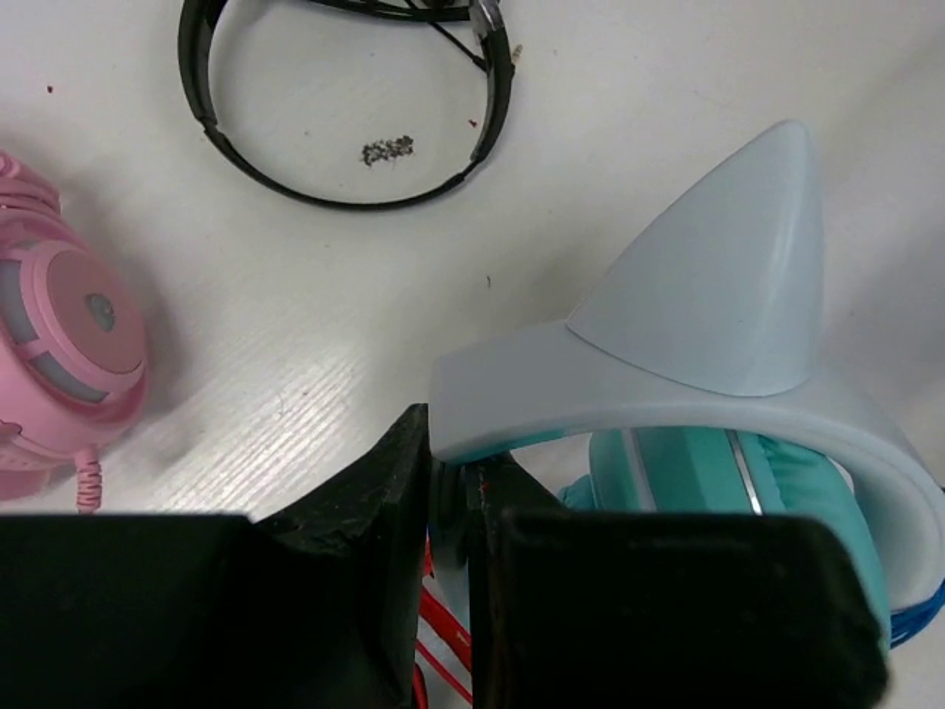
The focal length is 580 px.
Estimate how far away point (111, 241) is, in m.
0.29
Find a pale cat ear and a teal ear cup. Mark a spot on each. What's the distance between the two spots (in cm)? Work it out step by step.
Pale cat ear: pixel (722, 281), depth ≈ 10.3 cm
Teal ear cup: pixel (737, 486), depth ≈ 12.0 cm
Offset across the image ≈ 4.2 cm
Depth offset = 12.0 - 10.3 = 1.7 cm
Distance = √(offset across the image² + depth offset²) = √(4.2² + 1.7²) = 4.5 cm
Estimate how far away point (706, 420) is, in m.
0.11
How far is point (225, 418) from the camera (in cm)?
29.5
